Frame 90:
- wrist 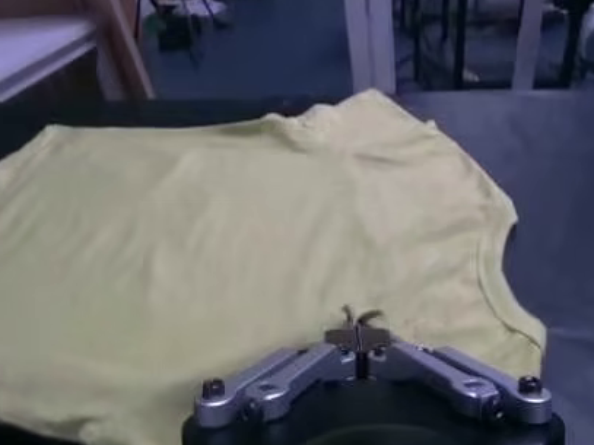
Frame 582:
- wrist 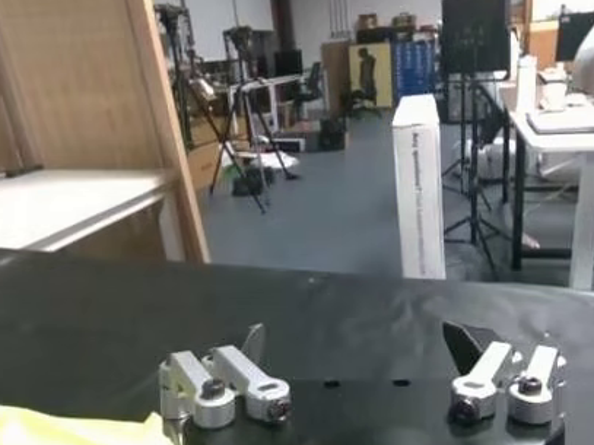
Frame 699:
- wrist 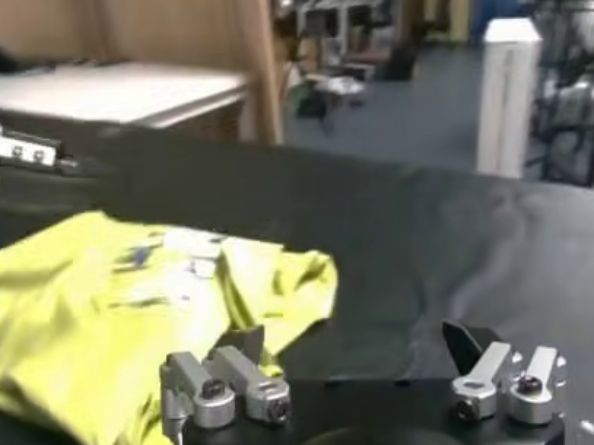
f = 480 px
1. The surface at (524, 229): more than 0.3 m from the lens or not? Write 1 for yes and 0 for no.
1
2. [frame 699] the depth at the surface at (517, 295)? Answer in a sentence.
In camera coordinates, the surface at (517, 295) has a depth of 0.344 m.
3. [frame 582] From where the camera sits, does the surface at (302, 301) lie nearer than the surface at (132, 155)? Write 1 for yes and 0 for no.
1
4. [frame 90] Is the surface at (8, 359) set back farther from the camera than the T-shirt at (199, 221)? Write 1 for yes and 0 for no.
0
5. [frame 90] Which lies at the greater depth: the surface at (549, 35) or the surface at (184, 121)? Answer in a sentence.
Ranking the surface at (549, 35) and the surface at (184, 121) by depth, the farther comes out as the surface at (549, 35).
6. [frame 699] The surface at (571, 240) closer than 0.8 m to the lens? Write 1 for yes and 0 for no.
1
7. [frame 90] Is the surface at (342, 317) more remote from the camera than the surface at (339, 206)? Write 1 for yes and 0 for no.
0
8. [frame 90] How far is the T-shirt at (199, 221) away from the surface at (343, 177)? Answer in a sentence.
distance from the T-shirt at (199, 221) to the surface at (343, 177) is roughly 0.146 m
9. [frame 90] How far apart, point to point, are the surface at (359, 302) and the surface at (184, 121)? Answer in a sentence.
The real-world distance between the surface at (359, 302) and the surface at (184, 121) is approximately 0.403 m.
